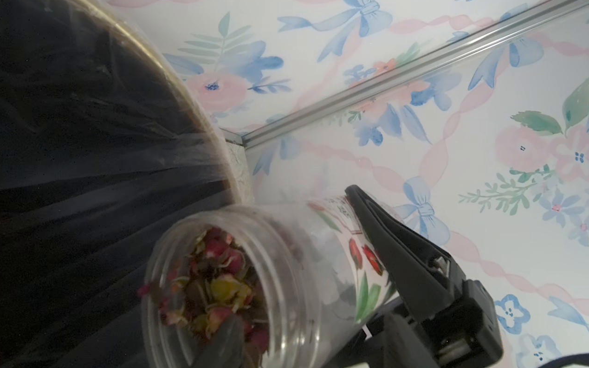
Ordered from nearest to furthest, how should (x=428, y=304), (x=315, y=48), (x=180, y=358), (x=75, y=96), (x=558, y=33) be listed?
1. (x=180, y=358)
2. (x=428, y=304)
3. (x=75, y=96)
4. (x=315, y=48)
5. (x=558, y=33)

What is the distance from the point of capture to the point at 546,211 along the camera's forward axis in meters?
0.568

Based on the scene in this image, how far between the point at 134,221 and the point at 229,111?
47.7 cm

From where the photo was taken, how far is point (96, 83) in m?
0.181

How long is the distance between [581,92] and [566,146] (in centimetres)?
10.6

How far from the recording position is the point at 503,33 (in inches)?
23.39

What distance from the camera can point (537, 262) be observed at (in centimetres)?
57.0

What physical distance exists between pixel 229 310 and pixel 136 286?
14.6 cm

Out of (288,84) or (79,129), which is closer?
(79,129)

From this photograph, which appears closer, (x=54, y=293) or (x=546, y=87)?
(x=54, y=293)

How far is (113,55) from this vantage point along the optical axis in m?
0.169

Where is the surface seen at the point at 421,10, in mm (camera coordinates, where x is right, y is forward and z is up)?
(220, 498, 281)

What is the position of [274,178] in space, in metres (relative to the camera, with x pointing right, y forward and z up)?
(-0.050, 0.812, 0.015)

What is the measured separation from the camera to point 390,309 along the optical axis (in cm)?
15.5

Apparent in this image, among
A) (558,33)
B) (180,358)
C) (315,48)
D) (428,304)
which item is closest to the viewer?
(180,358)

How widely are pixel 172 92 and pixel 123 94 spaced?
28 millimetres

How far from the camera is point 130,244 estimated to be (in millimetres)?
227

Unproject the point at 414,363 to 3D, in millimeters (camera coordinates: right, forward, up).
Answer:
(28, 75, -39)

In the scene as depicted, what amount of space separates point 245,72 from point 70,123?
0.386 metres

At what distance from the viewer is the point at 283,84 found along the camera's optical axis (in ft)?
2.038

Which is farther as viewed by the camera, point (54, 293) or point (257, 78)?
point (257, 78)

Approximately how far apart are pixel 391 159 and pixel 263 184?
1.083 ft

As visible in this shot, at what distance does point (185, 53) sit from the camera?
18.14 inches
